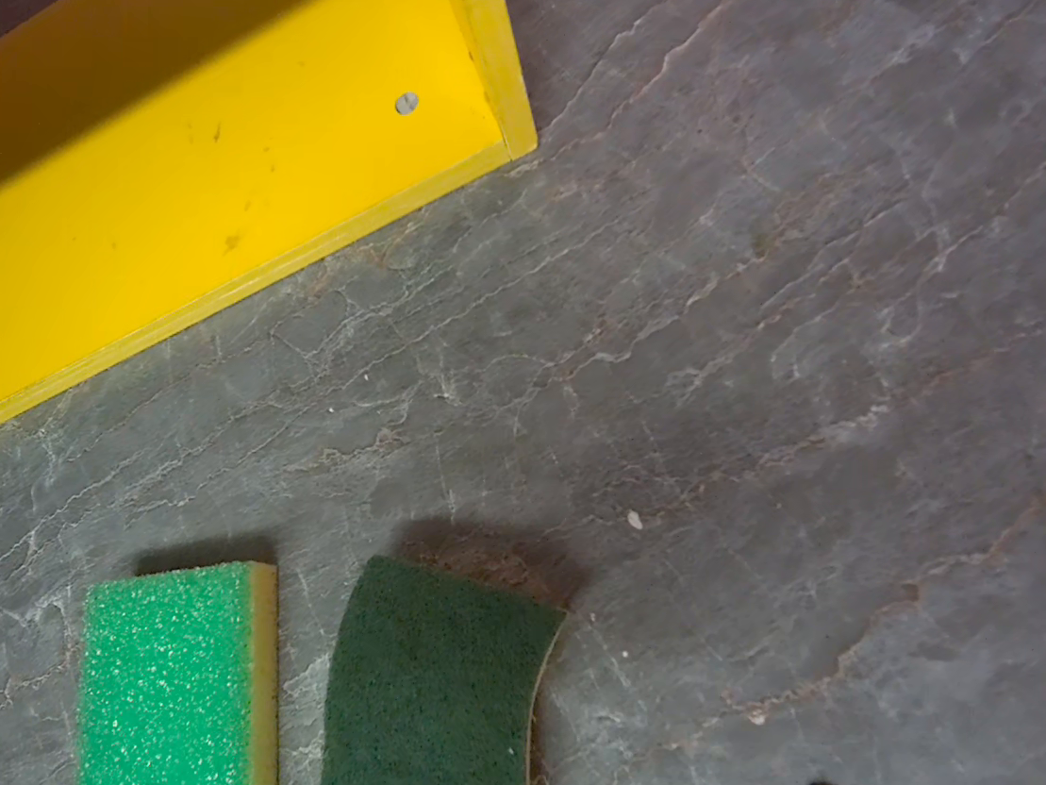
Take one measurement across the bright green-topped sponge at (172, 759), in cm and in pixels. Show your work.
True size: about 7.1 cm
Opposite edges: (78, 760), (277, 758)
Apparent size = sqrt((277 - 78)^2 + (760 - 758)^2) = 199 px
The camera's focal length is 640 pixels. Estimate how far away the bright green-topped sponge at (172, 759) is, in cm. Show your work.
Distance from the camera = focal length * true size / apparent size = 640 * 7.1 / 199 = 22.8 cm
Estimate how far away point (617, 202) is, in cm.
23.6
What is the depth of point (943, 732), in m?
0.17
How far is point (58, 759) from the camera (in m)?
0.25
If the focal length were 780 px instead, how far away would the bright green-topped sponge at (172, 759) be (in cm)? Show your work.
Distance from the camera = focal length * true size / apparent size = 780 * 7.1 / 199 = 27.8 cm
